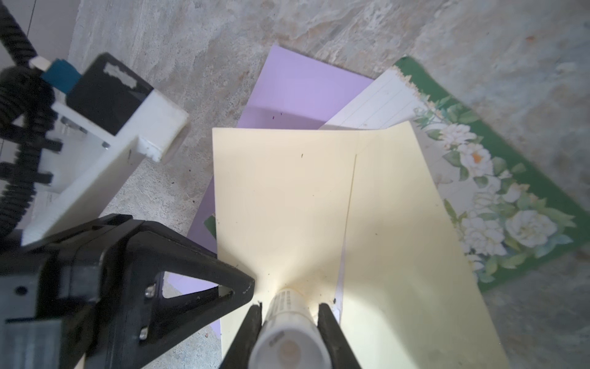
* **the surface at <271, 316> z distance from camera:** 3.2 inches
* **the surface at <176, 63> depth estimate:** 9.6 inches
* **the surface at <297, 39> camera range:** 6.7 inches
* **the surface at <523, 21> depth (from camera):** 4.3 inches
